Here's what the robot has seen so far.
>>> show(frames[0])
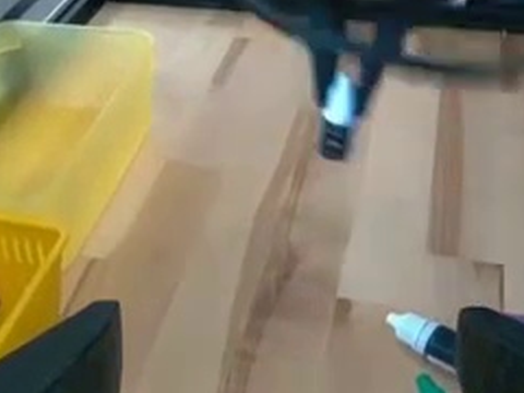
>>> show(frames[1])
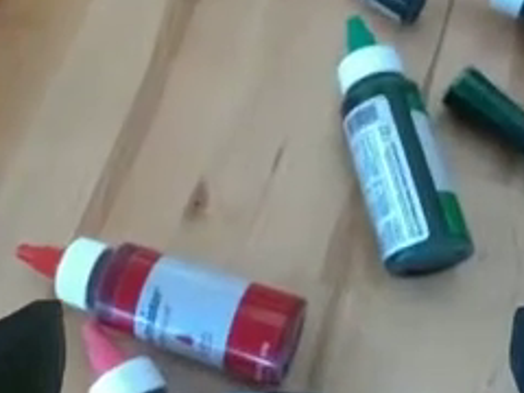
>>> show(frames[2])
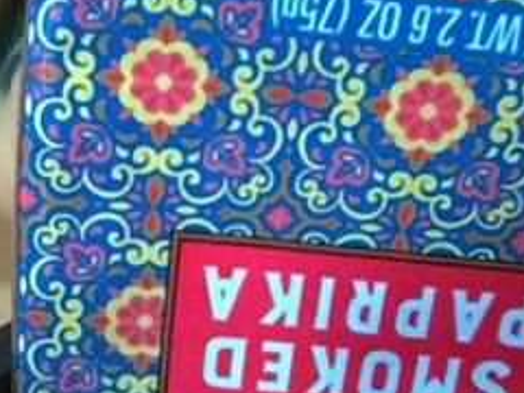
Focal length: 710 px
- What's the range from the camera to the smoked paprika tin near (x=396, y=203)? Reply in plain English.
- 6.1 centimeters or so.
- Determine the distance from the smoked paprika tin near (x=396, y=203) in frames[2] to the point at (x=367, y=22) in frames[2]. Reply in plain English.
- Estimated: 1.5 centimeters.
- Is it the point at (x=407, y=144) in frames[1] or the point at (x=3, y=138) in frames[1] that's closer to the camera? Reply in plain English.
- the point at (x=407, y=144) in frames[1]
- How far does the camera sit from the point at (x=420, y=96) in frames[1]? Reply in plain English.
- It's roughly 29.6 centimeters from the lens.
